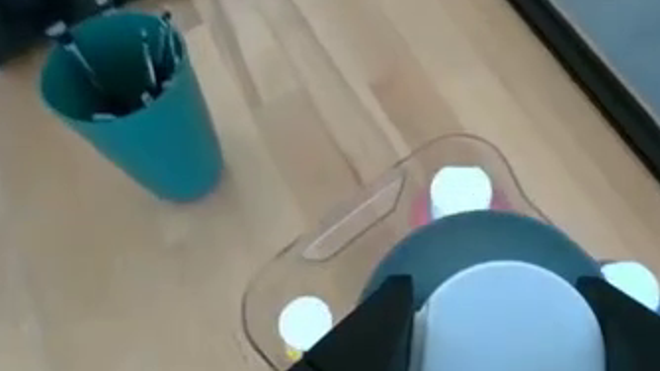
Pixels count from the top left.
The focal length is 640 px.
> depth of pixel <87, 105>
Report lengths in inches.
17.0
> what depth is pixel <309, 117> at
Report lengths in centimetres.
51.9
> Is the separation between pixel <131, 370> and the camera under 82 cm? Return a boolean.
True
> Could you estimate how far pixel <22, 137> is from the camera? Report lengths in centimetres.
55.0
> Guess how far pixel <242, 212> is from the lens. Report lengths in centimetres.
48.5
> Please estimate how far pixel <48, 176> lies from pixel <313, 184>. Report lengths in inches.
8.0
